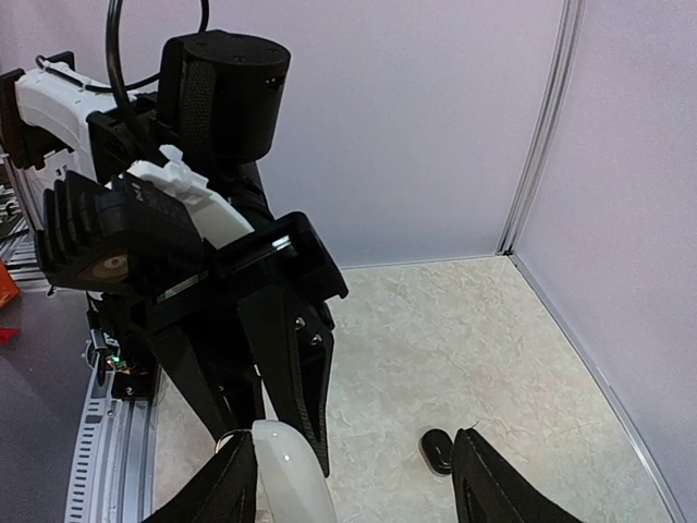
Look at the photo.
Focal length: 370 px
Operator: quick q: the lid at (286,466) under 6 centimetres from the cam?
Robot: Nope.
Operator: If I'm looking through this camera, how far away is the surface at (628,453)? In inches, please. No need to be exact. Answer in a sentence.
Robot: In camera coordinates, the surface at (628,453) has a depth of 16 inches.
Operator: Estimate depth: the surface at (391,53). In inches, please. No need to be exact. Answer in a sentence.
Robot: The surface at (391,53) appears at a camera distance of 21 inches.
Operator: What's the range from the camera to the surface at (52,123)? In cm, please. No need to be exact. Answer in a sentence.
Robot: From the lens, the surface at (52,123) is about 25 centimetres away.
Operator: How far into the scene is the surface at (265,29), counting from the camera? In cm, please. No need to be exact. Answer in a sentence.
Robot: Relative to the camera, the surface at (265,29) sits at a depth of 48 centimetres.
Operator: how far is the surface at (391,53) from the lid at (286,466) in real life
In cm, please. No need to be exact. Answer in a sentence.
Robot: The distance of the lid at (286,466) from the surface at (391,53) is about 60 centimetres.
